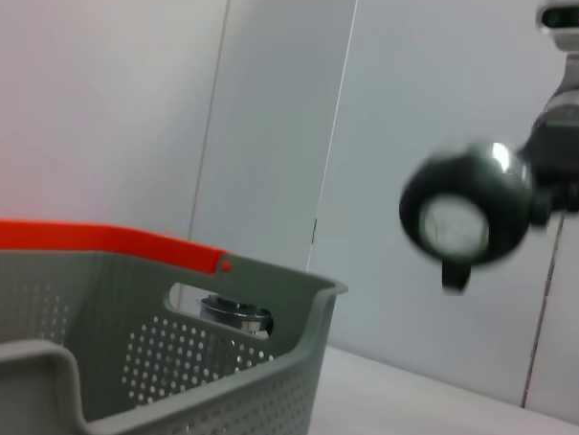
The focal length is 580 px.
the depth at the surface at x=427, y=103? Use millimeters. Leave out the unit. 973
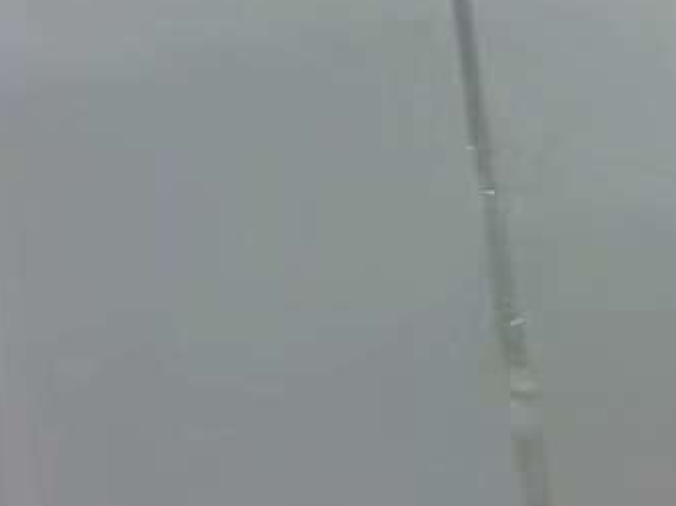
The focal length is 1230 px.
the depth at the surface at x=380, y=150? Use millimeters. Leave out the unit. 906
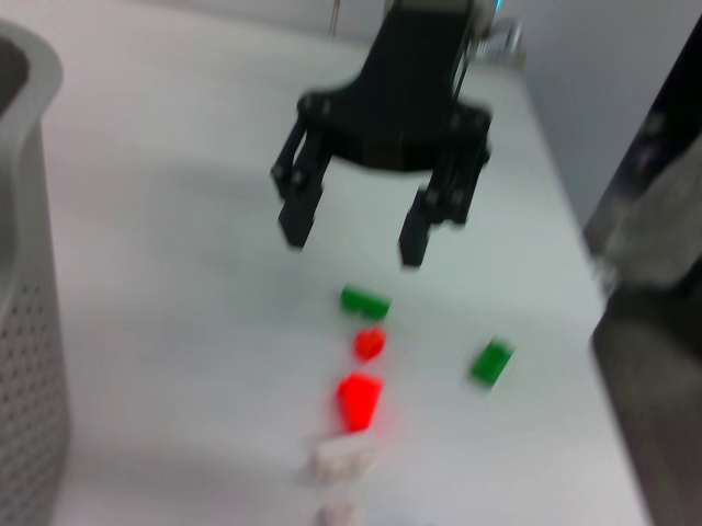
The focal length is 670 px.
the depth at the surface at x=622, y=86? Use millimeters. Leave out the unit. 786
